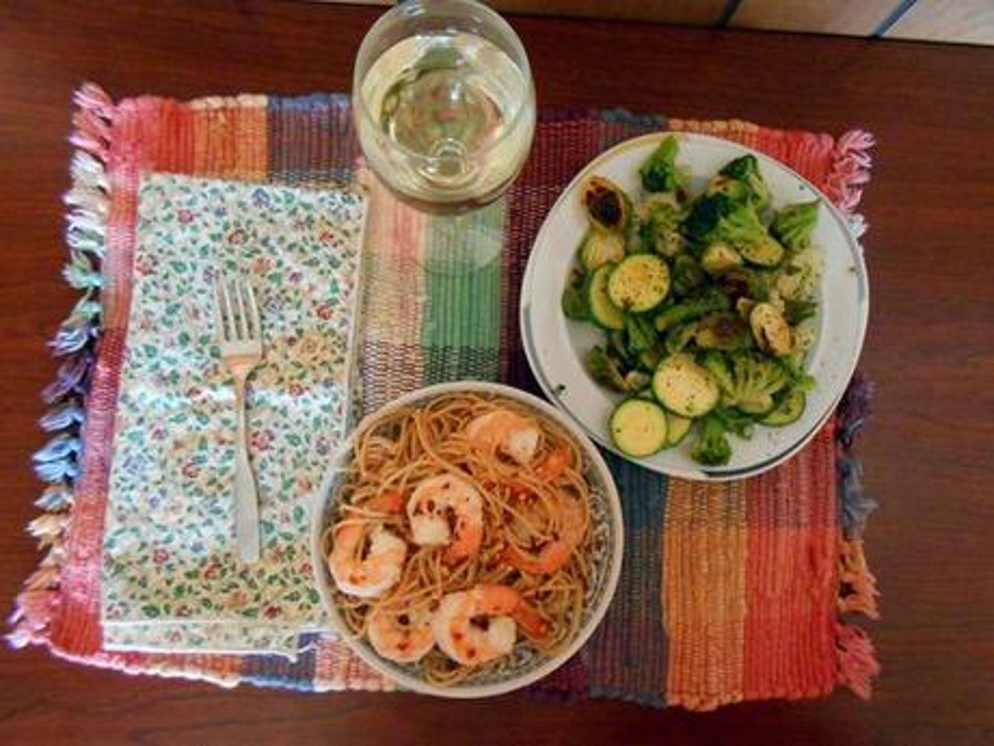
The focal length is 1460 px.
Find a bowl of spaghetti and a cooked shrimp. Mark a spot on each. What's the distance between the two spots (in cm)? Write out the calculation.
Bowl of spaghetti: at (467, 539), depth ≈ 79.6 cm
Cooked shrimp: at (485, 623), depth ≈ 79.1 cm
Offset across the image ≈ 4.6 cm
Depth offset = 79.6 - 79.1 = 0.5 cm
Total distance = √(offset across the image² + depth offset²) = √(4.6² + 0.5²) = 4.6 cm
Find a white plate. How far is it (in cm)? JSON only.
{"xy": [573, 340], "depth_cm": 85.7}
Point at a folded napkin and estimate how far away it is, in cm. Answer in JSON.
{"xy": [197, 416], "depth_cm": 85.2}
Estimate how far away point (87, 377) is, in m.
0.866
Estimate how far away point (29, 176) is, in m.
0.886
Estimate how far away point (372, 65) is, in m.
0.818
